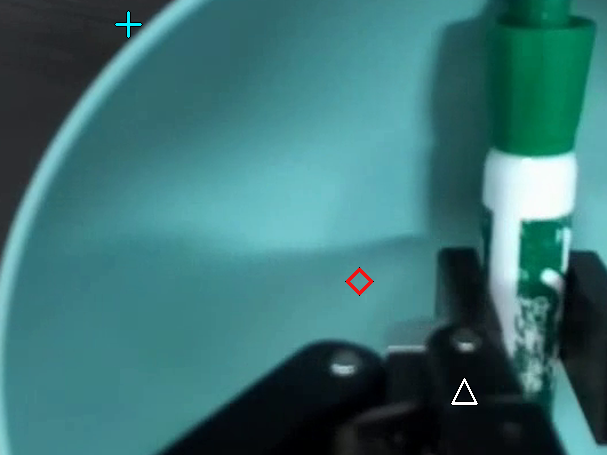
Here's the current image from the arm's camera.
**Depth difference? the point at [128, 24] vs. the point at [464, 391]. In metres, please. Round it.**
~0.06 metres

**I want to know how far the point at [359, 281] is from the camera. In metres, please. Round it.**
~0.18 metres

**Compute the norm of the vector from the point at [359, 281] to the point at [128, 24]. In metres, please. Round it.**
~0.07 metres

